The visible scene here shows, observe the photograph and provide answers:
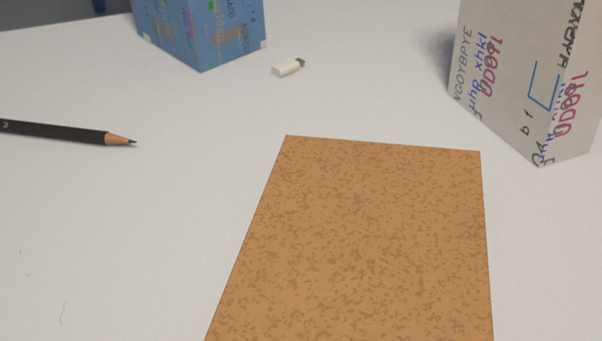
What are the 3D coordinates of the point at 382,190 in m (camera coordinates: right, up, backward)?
(0.039, -0.010, -0.267)

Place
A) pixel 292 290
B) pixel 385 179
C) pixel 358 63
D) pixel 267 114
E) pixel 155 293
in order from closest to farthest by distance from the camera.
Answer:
pixel 292 290 < pixel 155 293 < pixel 385 179 < pixel 267 114 < pixel 358 63

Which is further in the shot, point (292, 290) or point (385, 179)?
point (385, 179)

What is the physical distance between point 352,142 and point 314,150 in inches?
0.86

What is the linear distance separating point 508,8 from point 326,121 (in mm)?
123

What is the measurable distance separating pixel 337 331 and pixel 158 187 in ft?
0.483

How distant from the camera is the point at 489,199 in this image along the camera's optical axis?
0.289 m

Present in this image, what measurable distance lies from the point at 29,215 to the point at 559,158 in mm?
289

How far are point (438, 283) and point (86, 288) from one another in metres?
0.156

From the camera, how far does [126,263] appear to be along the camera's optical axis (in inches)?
10.39

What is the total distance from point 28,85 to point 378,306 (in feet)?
1.054

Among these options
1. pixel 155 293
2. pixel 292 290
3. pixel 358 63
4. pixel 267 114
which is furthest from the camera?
pixel 358 63

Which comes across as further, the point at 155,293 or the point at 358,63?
the point at 358,63

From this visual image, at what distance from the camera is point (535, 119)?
11.80 inches

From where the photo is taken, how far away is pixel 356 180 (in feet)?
0.900

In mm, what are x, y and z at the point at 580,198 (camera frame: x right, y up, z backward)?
(144, -14, -287)

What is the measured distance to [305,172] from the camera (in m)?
0.281

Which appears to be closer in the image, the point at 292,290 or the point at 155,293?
the point at 292,290

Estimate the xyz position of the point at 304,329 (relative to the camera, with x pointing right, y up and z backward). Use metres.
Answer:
(0.001, -0.059, -0.207)

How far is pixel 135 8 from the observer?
17.62 inches

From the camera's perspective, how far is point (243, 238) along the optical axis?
27.4 centimetres

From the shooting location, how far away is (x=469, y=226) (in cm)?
24.5

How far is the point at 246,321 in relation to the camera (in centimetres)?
21.1
